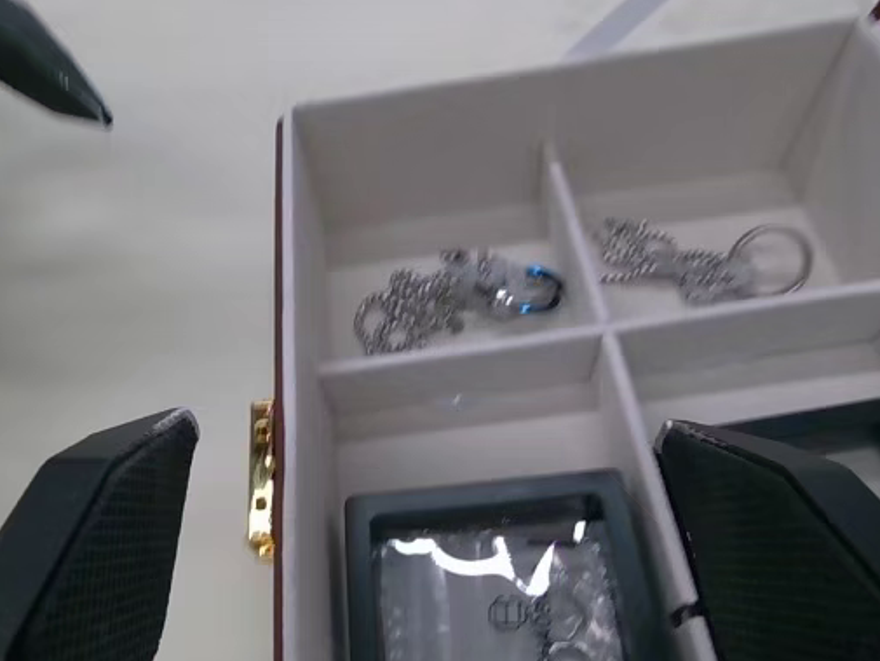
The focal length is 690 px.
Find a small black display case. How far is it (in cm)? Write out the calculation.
Position in the image: (509, 635)
Edges: (351, 647), (668, 629)
Apparent span = sqrt((668 - 351)^2 + (647 - 629)^2) = 318 px
Physical span: about 7.0 cm
Depth = focal length * physical span / apparent span = 690 * 7.0 / 318 = 15.2 cm
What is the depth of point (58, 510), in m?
0.067
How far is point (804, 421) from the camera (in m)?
0.173
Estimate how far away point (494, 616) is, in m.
0.160
